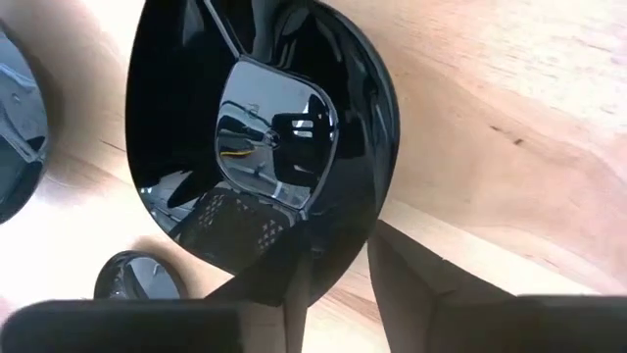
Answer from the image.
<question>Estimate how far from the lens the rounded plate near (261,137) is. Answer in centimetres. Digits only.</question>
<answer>11.2</answer>
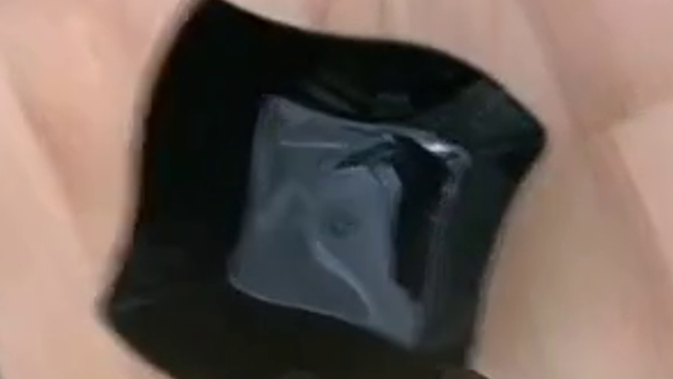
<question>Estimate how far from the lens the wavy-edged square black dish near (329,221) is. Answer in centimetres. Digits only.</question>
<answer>15.8</answer>
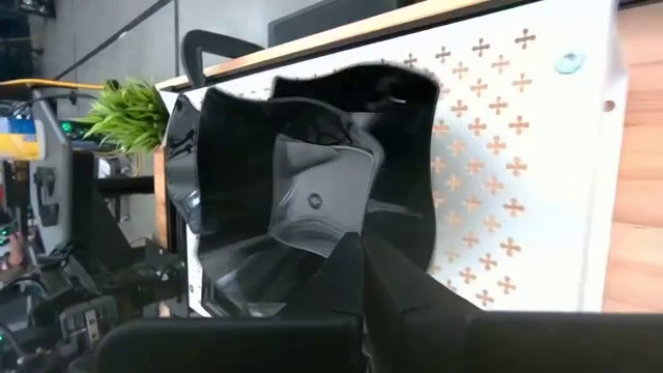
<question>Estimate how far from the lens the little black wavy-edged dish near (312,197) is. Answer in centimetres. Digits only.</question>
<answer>14.5</answer>
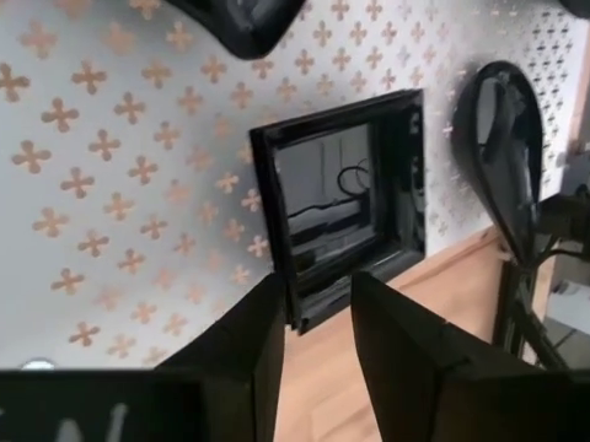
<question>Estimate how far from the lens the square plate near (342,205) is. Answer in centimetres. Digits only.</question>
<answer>14.1</answer>
